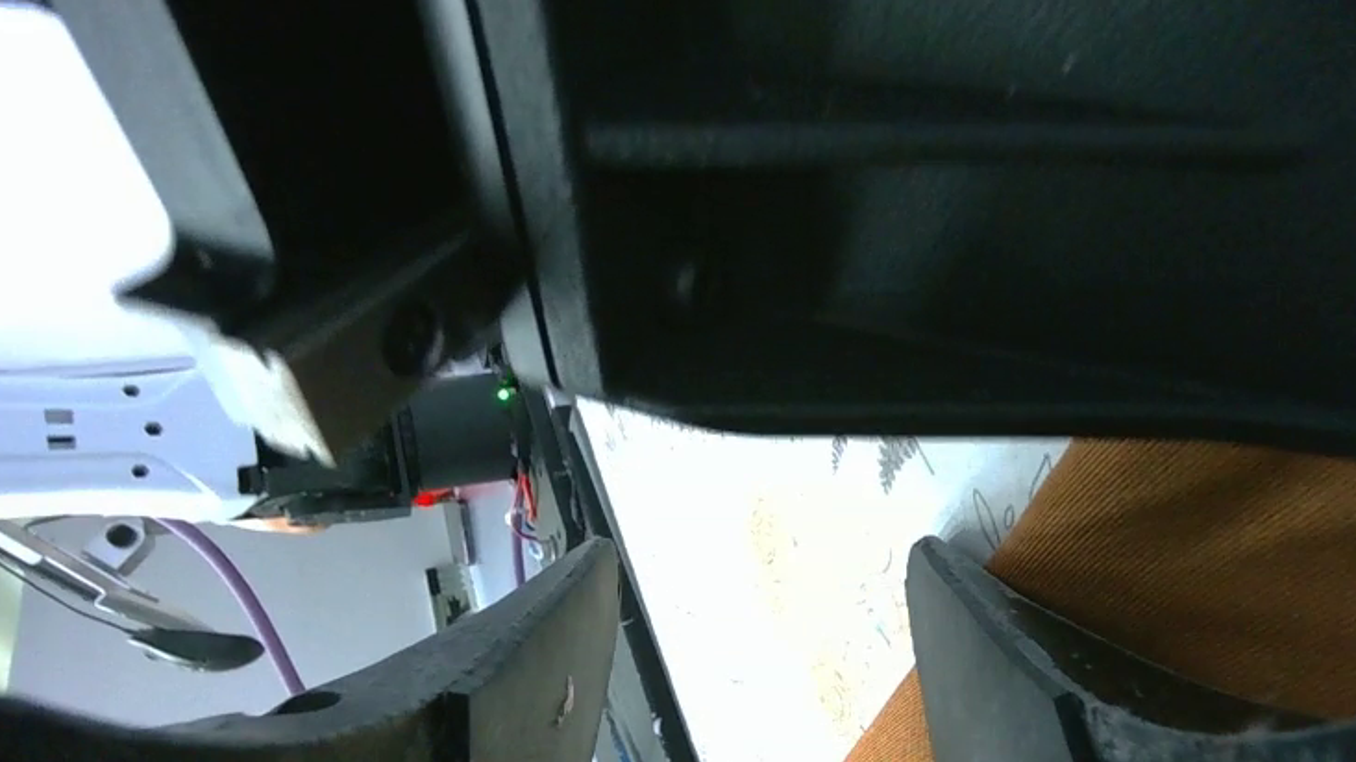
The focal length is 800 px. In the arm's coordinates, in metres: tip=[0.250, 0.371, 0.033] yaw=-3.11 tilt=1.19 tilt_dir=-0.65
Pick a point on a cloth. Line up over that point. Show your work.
Cloth: at (1321, 581)
Where the gripper would land: (889, 526)
Error right in the picture ≈ 0.082 m
Error up in the picture ≈ 0.019 m, after correcting for the viewing angle (in raw pixels, the point is below the landing spot)
Picture right, in the arm's axes = (cos(yaw), sin(yaw)) = (cos(-3.11), sin(-3.11)) = (-1.000, -0.032)
Picture up, in the arm's axes = (-sin(yaw), cos(yaw)) = (0.032, -1.000)
Move = error right × picture right + error up × picture up = 0.082 × (-1.000, -0.032) + 0.019 × (0.032, -1.000) = (-0.081, -0.022) m
Target = tip + move = (0.250, 0.371) + (-0.081, -0.022) = (0.169, 0.349) m
Length of the move = √((-0.081)² + (-0.022)²) = 0.084 m
Already lined up (within 0.02 m)? 0.084 ≥ 0.02, so no
